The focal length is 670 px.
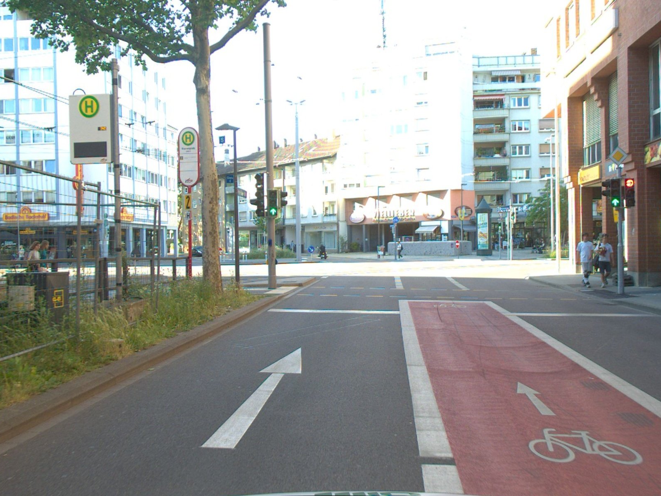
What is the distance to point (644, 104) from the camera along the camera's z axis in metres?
21.8

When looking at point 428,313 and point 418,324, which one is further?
point 428,313

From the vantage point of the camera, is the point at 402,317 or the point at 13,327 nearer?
the point at 13,327

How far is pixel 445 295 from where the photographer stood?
19.3m

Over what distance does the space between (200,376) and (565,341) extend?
5.95 meters

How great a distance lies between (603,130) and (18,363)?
80.1 ft

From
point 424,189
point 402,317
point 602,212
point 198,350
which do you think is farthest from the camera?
point 424,189

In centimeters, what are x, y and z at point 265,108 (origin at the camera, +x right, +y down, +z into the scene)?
(-212, -435, 2192)

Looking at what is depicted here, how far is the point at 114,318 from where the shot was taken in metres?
8.92

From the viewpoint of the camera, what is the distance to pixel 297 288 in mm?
21635

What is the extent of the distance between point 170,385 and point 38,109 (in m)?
68.4

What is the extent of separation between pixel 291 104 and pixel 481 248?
22773 mm

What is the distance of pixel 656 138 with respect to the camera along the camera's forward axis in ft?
69.2

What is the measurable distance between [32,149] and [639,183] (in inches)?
2270

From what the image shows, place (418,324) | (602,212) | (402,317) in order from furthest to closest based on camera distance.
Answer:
(602,212) > (402,317) > (418,324)

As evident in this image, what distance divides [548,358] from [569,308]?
6955 mm

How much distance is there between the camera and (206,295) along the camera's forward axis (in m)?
13.4

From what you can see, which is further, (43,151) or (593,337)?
(43,151)

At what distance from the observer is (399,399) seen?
6632mm

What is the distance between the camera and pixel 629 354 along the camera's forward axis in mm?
9358

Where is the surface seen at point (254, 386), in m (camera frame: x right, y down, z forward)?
(-0.81, 1.41, 7.12)

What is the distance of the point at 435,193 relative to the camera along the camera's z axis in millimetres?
78458

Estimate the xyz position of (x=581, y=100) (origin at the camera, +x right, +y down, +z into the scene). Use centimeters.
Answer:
(1087, -607, 2876)
